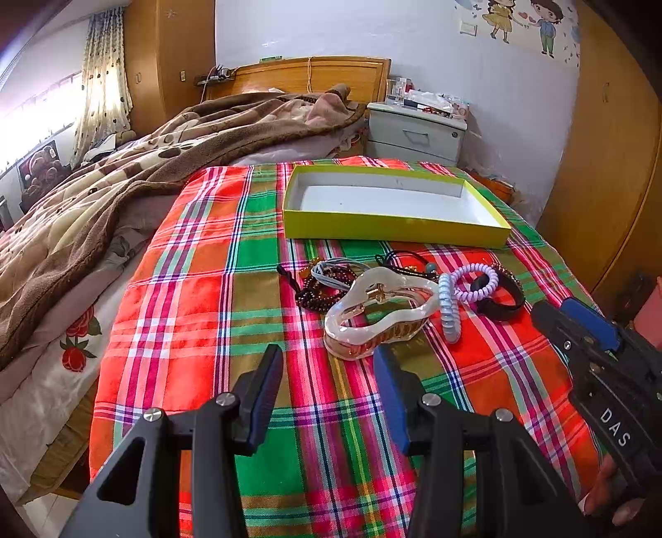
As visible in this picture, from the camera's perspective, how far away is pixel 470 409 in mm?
140

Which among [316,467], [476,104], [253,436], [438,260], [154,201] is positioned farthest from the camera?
[476,104]

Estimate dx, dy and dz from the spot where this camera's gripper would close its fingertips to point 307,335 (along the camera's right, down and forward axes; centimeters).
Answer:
(-1.4, 0.3, 5.7)

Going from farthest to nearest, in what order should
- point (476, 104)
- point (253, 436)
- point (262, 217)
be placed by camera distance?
1. point (476, 104)
2. point (262, 217)
3. point (253, 436)

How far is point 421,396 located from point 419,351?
10.5 centimetres

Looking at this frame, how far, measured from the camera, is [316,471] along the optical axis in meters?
0.118

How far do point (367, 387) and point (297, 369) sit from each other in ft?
0.160

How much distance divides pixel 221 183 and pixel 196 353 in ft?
1.019

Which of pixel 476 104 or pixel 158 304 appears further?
pixel 476 104

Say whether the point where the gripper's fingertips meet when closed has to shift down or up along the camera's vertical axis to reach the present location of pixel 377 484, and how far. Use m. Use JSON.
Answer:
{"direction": "down", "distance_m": 0.081}

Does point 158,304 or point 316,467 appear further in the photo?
point 158,304

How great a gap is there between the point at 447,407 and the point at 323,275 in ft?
0.480

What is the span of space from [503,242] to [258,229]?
1.002ft

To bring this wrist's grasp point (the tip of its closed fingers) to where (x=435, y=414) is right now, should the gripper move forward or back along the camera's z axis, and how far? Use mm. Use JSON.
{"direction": "back", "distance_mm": 62}

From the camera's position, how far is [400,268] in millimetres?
235

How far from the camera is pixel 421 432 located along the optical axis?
0.066 metres

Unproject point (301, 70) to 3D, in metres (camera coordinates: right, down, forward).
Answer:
(-0.156, -1.297, 1.131)

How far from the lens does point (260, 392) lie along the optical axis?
0.273 feet

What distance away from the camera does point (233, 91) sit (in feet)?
4.571

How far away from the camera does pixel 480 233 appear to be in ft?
0.841

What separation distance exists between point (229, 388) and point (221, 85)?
216.0 cm

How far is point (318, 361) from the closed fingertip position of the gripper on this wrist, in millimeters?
46

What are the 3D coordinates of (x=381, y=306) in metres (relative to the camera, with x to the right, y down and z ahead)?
(0.045, 0.018, 0.207)

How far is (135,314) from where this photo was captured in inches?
7.35

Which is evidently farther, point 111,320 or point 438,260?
point 111,320

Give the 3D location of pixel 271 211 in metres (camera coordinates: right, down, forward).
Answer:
(-0.072, -0.095, 0.314)

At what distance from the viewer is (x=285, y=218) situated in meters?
0.250
